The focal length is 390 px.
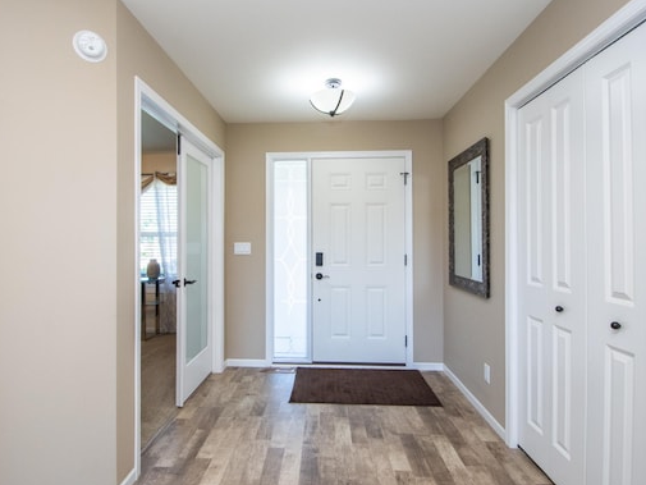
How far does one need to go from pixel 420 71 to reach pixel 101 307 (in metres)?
2.52

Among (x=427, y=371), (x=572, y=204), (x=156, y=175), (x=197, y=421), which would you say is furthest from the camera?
(x=156, y=175)

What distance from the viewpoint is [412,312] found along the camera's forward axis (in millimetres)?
3898

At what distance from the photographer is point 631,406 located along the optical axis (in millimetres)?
1569

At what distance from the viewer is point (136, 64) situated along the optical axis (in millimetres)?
2000

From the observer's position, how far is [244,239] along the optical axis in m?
3.88

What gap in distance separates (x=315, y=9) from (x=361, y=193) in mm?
2083

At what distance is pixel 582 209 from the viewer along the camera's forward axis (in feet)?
5.99

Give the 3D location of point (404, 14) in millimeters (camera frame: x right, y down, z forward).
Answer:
(435, -1222, 2075)

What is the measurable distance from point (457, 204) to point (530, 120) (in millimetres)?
1216

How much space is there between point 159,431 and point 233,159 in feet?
8.20

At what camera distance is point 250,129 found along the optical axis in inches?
153

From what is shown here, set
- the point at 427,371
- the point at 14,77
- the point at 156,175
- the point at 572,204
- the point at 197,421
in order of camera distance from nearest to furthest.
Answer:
the point at 14,77, the point at 572,204, the point at 197,421, the point at 427,371, the point at 156,175

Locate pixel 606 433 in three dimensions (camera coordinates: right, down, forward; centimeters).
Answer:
(117, 79, 170)

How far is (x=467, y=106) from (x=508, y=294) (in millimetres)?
1577

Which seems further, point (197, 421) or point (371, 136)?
point (371, 136)

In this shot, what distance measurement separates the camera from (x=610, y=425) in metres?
1.68

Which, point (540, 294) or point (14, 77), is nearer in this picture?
point (14, 77)

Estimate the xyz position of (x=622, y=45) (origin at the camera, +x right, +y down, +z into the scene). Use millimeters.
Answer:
(1177, -780, 1583)

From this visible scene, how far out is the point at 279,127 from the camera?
388 cm

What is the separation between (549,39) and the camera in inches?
79.7

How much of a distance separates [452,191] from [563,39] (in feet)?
5.68

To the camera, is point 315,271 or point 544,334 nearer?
point 544,334
